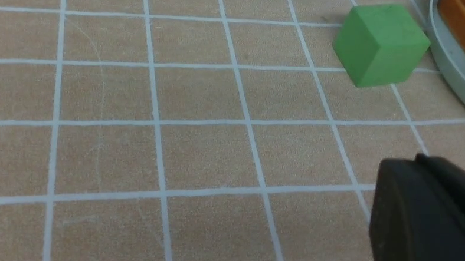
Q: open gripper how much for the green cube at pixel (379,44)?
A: The real width of the green cube at pixel (379,44) is roughly 1.8 in.
